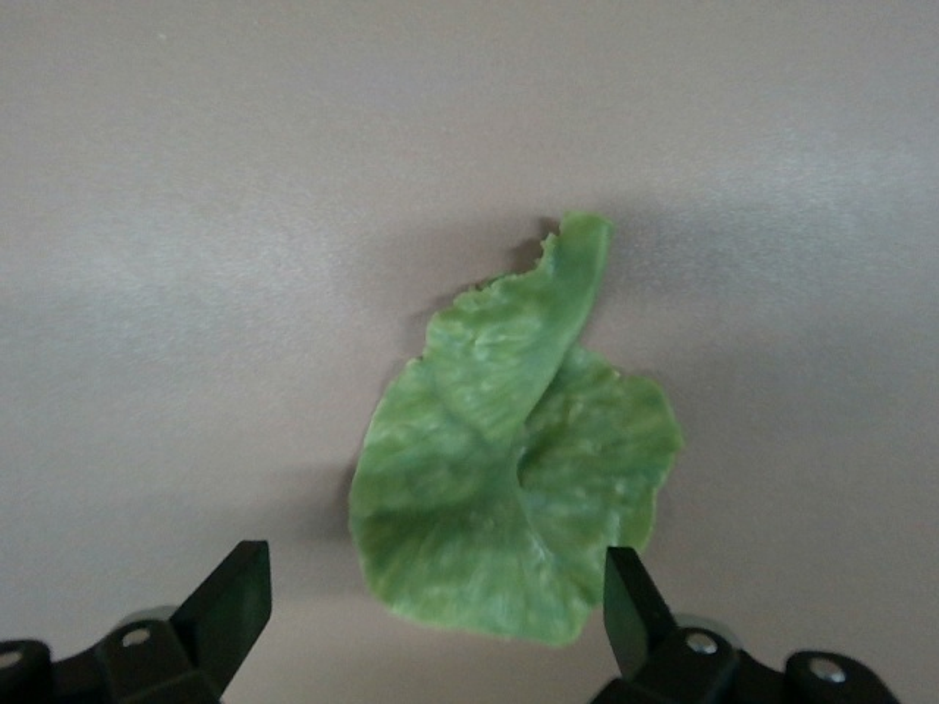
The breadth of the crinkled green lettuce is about 102 mm.
